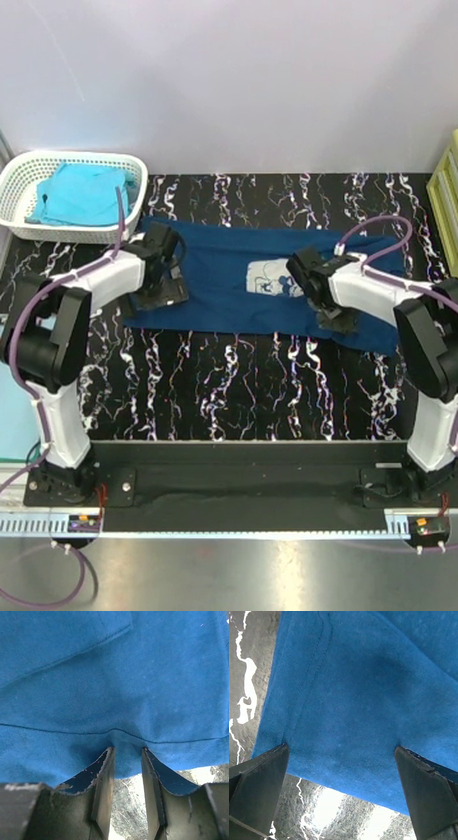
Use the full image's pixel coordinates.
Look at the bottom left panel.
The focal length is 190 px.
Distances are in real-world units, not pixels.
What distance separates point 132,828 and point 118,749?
10.3 centimetres

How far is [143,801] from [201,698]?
11.3 cm

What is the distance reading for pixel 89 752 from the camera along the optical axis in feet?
0.468

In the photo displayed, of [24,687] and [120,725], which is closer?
[24,687]

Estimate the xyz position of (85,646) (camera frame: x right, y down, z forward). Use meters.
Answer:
(-0.018, -0.049, 0.119)

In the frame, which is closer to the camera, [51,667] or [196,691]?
[51,667]

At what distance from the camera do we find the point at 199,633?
0.428 ft

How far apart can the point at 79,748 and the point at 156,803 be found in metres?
0.085

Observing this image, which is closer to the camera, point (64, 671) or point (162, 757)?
point (64, 671)

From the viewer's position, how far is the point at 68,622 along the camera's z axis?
0.111m

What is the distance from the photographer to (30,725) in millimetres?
127

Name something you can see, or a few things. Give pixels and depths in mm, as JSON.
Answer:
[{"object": "hem", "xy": [128, 737], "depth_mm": 145}]

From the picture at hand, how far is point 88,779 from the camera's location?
8.6cm

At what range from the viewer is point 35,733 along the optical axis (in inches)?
5.09

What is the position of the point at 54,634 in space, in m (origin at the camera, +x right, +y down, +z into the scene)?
(-0.035, -0.053, 0.111)

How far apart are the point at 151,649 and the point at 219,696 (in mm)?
65

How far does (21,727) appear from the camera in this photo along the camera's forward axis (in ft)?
0.410

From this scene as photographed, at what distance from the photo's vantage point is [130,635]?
0.406 feet
